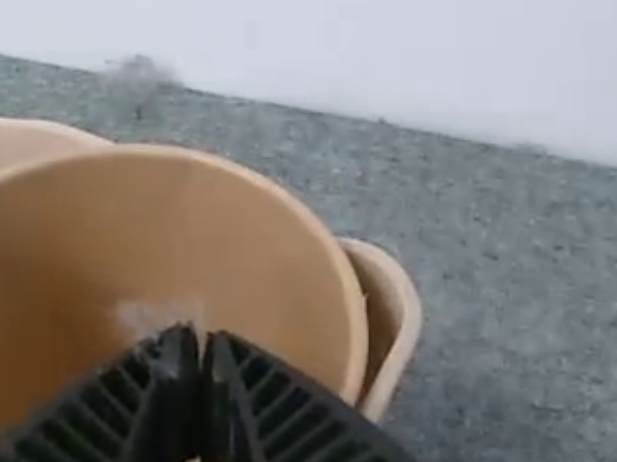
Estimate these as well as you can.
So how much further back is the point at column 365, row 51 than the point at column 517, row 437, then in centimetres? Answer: Approx. 10.9 cm.
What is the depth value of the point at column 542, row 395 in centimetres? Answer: Approx. 37.1 cm.
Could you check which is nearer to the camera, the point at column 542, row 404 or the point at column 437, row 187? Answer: The point at column 542, row 404.
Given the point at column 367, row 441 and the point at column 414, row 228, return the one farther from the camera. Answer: The point at column 414, row 228.
